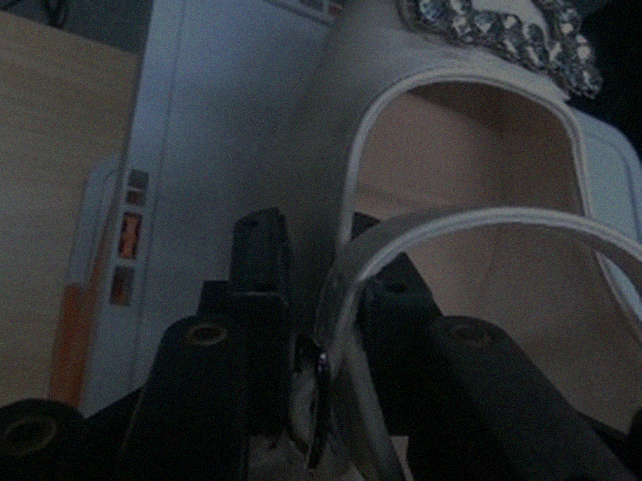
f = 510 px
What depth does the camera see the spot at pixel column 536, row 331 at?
roughly 0.162 m
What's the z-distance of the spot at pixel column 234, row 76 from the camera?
roughly 0.160 m
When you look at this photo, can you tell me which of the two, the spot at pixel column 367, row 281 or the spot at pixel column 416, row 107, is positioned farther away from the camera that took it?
the spot at pixel column 416, row 107
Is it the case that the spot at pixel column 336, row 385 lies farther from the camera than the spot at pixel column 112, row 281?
no
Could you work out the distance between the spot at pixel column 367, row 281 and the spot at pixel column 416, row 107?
roughly 0.095 m
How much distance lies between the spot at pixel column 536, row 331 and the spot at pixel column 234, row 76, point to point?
roughly 0.121 m
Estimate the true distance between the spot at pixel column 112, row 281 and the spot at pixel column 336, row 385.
roughly 0.067 m
